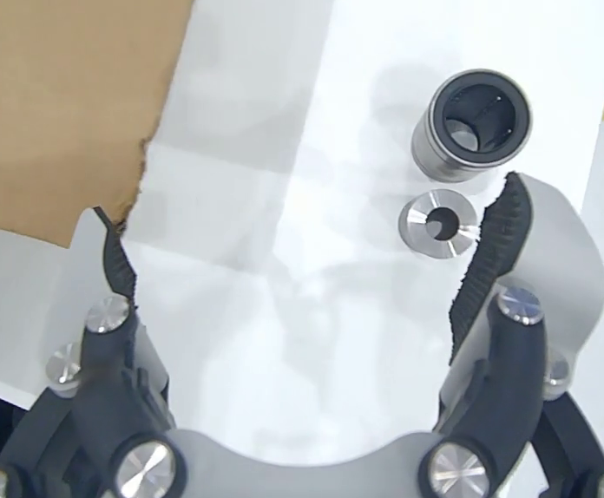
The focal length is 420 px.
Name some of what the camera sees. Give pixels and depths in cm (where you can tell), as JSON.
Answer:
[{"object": "small metal ring", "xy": [438, 223]}, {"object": "metal sleeve", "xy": [470, 122], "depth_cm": 25.2}]

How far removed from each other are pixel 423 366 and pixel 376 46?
21.7cm

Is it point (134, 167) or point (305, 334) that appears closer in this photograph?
point (134, 167)

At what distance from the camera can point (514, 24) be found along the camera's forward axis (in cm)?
24.9

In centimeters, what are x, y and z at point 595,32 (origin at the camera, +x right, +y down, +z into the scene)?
(19.5, -14.2, 23.9)

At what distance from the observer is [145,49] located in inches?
4.93

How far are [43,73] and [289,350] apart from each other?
0.214 meters

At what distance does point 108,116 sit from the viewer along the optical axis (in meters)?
0.128

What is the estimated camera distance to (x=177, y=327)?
0.298 m

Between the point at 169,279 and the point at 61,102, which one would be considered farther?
the point at 169,279

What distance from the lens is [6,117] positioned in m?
0.134

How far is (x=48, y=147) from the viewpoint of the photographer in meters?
0.132

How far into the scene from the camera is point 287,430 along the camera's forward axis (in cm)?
28.8

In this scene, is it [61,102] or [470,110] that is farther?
[470,110]

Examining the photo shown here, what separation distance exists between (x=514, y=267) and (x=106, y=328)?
3.27 inches

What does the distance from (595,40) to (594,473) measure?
283 mm

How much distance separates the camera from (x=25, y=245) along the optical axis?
1.024 ft

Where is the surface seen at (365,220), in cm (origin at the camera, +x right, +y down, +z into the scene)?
(4.0, -1.9, 27.5)
